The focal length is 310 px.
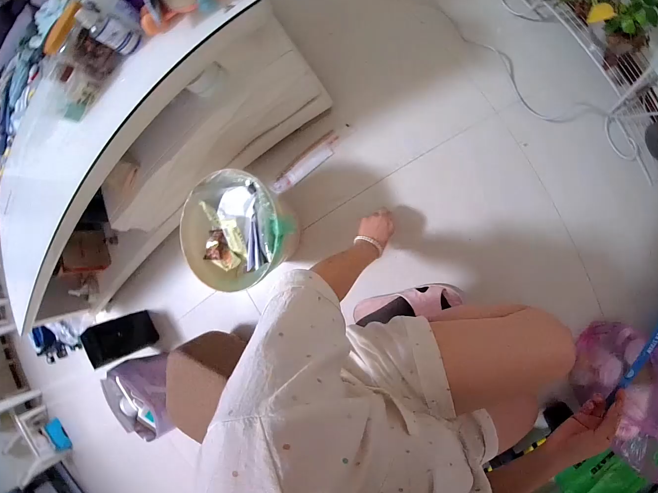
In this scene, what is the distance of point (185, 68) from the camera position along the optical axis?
344 mm

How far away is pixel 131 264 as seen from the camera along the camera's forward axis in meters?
0.82

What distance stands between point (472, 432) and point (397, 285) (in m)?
0.37

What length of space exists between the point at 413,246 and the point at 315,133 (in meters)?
0.37

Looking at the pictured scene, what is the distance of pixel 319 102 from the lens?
0.65 metres

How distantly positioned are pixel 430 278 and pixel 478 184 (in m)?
0.25

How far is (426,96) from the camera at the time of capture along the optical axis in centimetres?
65.9

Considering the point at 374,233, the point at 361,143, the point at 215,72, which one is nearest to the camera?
the point at 215,72

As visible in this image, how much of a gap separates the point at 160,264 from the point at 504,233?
102.8cm

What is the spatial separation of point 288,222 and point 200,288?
0.38 meters

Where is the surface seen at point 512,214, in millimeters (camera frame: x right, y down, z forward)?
(432, -78, 628)

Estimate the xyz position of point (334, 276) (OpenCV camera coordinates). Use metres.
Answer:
(0.008, 0.049, 0.494)

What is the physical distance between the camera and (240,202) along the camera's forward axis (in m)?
0.59

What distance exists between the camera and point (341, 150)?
718 mm

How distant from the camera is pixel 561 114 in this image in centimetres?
56.6

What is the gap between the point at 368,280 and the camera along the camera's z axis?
2.324 ft

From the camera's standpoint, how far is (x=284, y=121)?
0.65m

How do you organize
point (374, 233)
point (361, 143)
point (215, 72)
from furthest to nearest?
1. point (361, 143)
2. point (374, 233)
3. point (215, 72)

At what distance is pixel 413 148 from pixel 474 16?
0.47 m

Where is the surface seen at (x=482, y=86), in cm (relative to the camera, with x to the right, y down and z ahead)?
(36.9, -40.5, 61.8)

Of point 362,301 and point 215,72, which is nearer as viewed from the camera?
point 215,72
